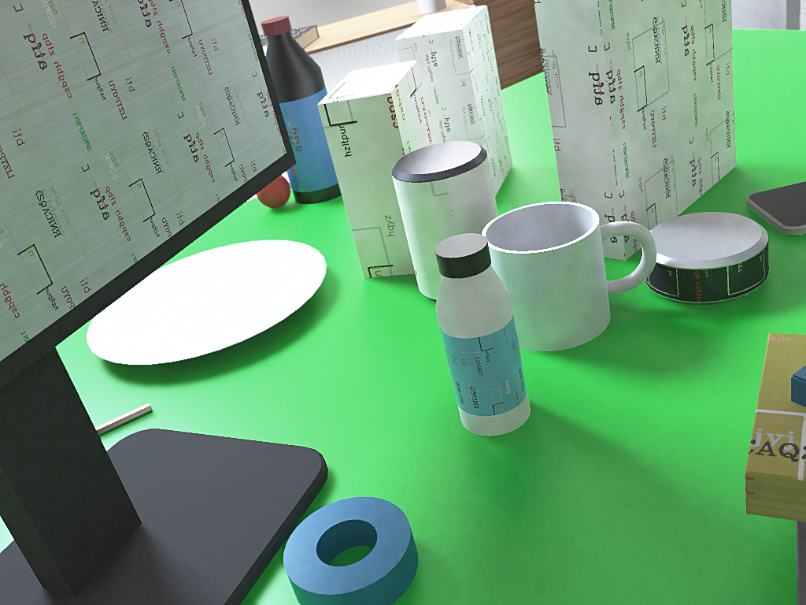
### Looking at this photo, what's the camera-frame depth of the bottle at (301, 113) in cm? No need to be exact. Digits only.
88

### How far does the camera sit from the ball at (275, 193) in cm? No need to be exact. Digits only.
91

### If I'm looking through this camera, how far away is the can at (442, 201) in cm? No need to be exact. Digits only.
61

